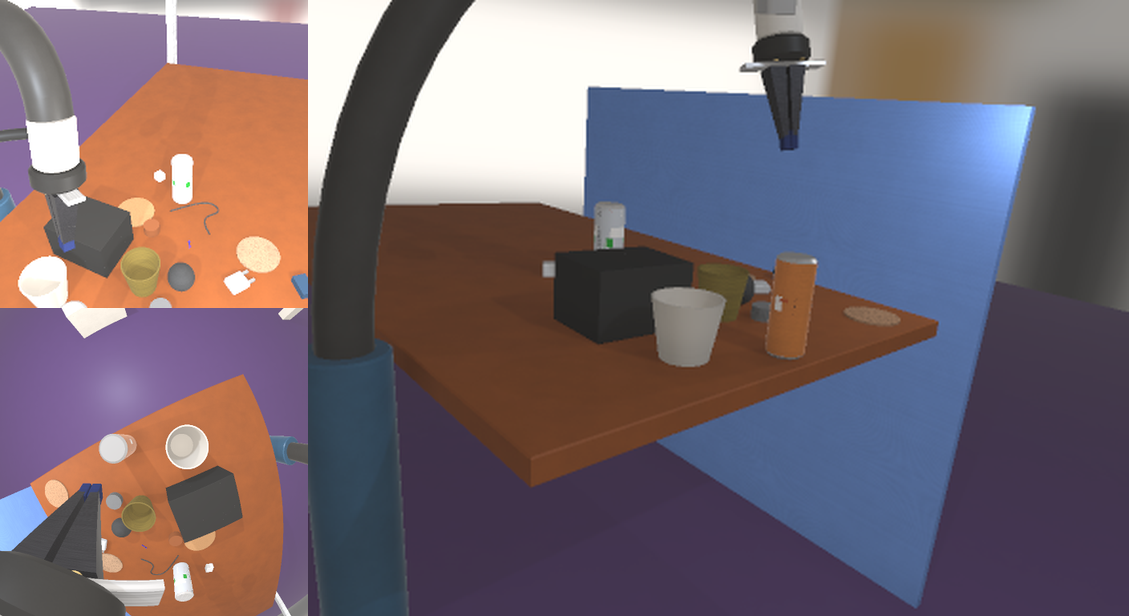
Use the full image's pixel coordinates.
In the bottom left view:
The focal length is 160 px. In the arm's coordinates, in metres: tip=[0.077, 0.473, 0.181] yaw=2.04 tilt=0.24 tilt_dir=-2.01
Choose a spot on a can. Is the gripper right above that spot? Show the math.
Can: pixel (116, 447)
Spot straight below the gripper: (132, 457)
Offset right in the picture ≈ -0.008 m
Offset up in the picture ≈ 0.032 m
Picture right, in the arm's axes = (cos(yaw), sin(yaw)) = (cos(2.04), sin(2.04)) = (-0.452, 0.892)
Picture up, in the arm's axes = (-sin(yaw), cos(yaw)) = (-0.892, -0.452)
Move = offset right × picture right + offset up × picture up = -0.008 × (-0.452, 0.892) + 0.032 × (-0.892, -0.452) = (-0.025, -0.022) m
New position = tip + move = (0.077, 0.473) + (-0.025, -0.022) = (0.052, 0.451) m
Length of the move = √((-0.025)² + (-0.022)²) = 0.033 m
Lined up (within 0.02 m)? 0.033 ≥ 0.02, so no
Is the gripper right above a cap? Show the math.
Cap: pixel (114, 500)
Spot straight below the gripper: (132, 457)
Offset right in the picture ≈ -0.045 m
Offset up in the picture ≈ -0.115 m
Picture right, in the arm's axes = (cos(yaw), sin(yaw)) = (cos(2.04), sin(2.04)) = (-0.452, 0.892)
Picture up, in the arm's axes = (-sin(yaw), cos(yaw)) = (-0.892, -0.452)
Move = offset right × picture right + offset up × picture up = -0.045 × (-0.452, 0.892) + (-0.115) × (-0.892, -0.452) = (0.123, 0.012) m
New position = tip + move = (0.077, 0.473) + (0.123, 0.012) = (0.200, 0.485) m
Length of the move = √(0.123² + 0.012²) = 0.124 m
Lined up (within 0.02 m)? 0.124 ≥ 0.02, so no
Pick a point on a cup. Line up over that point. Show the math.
Cup: pixel (187, 447)
Spot straight below the gripper: (132, 457)
Offset right in the picture ≈ 0.137 m
Offset up in the picture ≈ 0.030 m
Picture right, in the arm's axes = (cos(yaw), sin(yaw)) = (cos(2.04), sin(2.04)) = (-0.452, 0.892)
Picture up, in the arm's axes = (-sin(yaw), cos(yaw)) = (-0.892, -0.452)
Move = offset right × picture right + offset up × picture up = 0.137 × (-0.452, 0.892) + 0.030 × (-0.892, -0.452) = (-0.089, 0.109) m
New position = tip + move = (0.077, 0.473) + (-0.089, 0.109) = (-0.012, 0.582) m
Length of the move = √((-0.089)² + 0.109²) = 0.141 m
Lined up before the move (within 0.02 m)? 0.141 ≥ 0.02, so no
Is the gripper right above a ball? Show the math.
Ball: pixel (119, 529)
Spot straight below the gripper: (132, 457)
Offset right in the picture ≈ -0.024 m
Offset up in the picture ≈ -0.181 m
Picture right, in the arm's axes = (cos(yaw), sin(yaw)) = (cos(2.04), sin(2.04)) = (-0.452, 0.892)
Picture up, in the arm's axes = (-sin(yaw), cos(yaw)) = (-0.892, -0.452)
Move = offset right × picture right + offset up × picture up = -0.024 × (-0.452, 0.892) + (-0.181) × (-0.892, -0.452) = (0.172, 0.060) m
New position = tip + move = (0.077, 0.473) + (0.172, 0.060) = (0.249, 0.533) m
Length of the move = √(0.172² + 0.060²) = 0.182 m
Lined up (within 0.02 m)? 0.182 ≥ 0.02, so no
